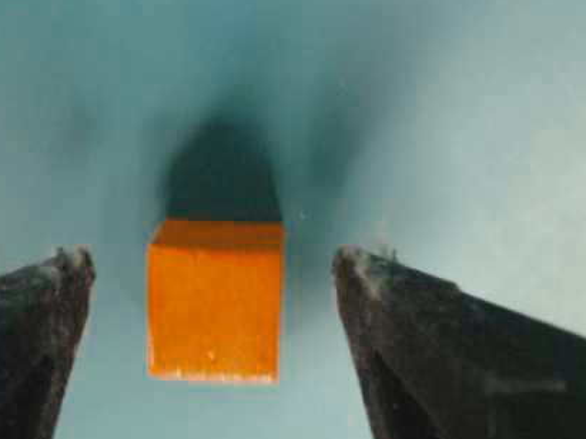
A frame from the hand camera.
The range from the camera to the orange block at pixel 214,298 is 167 millimeters.
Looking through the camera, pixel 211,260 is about 165 millimeters away.
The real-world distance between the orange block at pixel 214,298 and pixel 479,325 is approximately 68 millimeters.
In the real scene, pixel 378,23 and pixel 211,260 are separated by 57 millimeters, point to point.
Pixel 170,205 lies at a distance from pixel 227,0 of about 42 millimeters.
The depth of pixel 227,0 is 179 millimeters.
